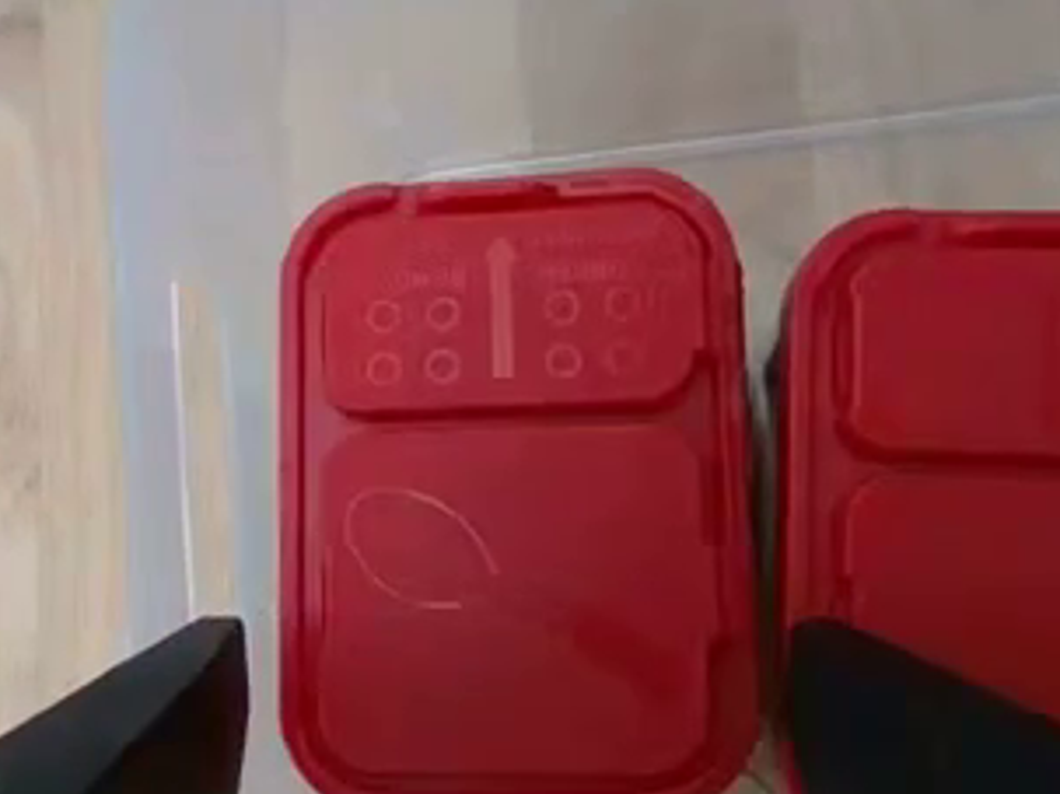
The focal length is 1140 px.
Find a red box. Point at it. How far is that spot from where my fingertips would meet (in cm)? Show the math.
Where the fingertips would meet: at (516, 685), depth ~ 11.0 cm
Red box: at (516, 459), depth ~ 11.0 cm
Forward = object depth - fingertip depth = 11.0 - 11.0 = 0.0 cm
Right of the fingertips ~ 0.0 cm
Down from the fingertips ~ -2.2 cm
Straight-line distance = sqrt(forward**2 + right**2 + down**2) = sqrt(0.0**2 + 0.0**2 + (-2.2)**2) = 2.2 cm
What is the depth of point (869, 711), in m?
0.091
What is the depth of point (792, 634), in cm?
10.7
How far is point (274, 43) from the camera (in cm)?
21.2
